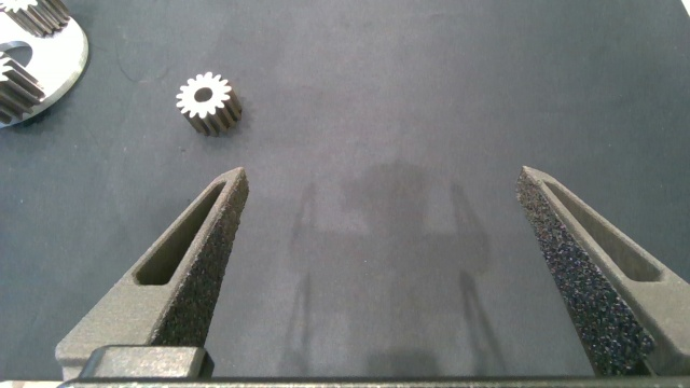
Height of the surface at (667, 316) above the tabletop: 15.4 cm
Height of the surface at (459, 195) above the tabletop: 0.0 cm
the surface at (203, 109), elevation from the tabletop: 2.5 cm
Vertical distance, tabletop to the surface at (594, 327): 13.6 cm
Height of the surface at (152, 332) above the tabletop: 16.1 cm
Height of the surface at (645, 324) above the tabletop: 15.3 cm
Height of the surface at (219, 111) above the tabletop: 2.1 cm
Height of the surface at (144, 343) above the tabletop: 16.2 cm
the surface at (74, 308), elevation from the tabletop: 0.0 cm
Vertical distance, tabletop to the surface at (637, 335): 15.0 cm
